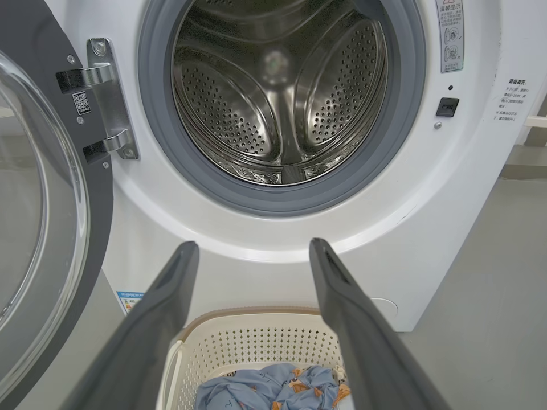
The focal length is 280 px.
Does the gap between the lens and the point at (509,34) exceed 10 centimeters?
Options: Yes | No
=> Yes
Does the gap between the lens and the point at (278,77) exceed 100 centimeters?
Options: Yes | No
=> No
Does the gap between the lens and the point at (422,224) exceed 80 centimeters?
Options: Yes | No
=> No
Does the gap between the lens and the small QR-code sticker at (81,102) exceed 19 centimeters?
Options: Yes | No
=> Yes
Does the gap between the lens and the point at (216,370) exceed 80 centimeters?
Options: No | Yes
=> No
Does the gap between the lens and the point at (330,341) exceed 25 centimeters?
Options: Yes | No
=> Yes
